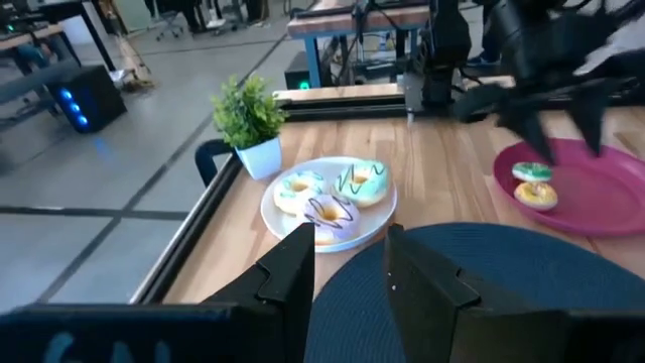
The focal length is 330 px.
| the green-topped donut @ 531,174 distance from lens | 44.8 cm |
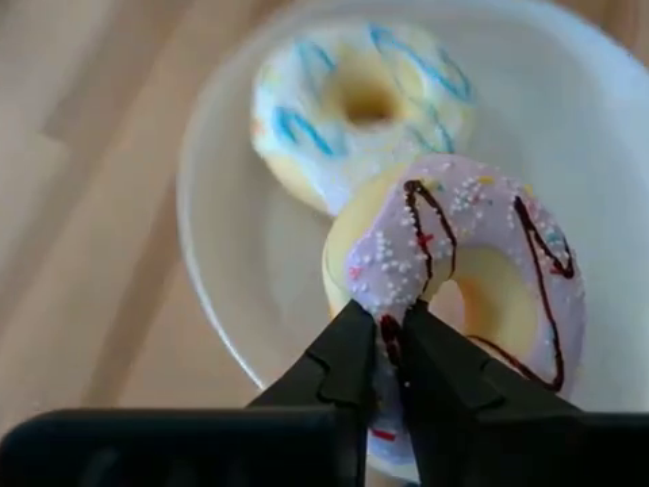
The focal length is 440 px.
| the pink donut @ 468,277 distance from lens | 11.5 cm |
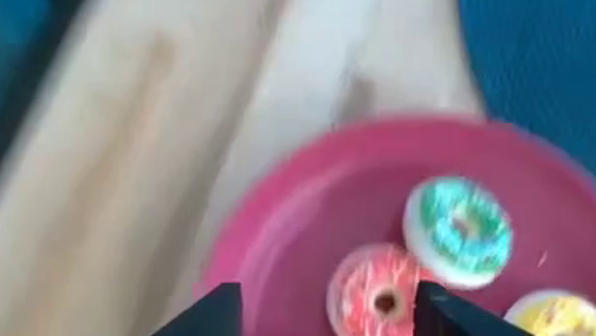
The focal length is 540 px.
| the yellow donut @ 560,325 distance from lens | 21.4 cm |
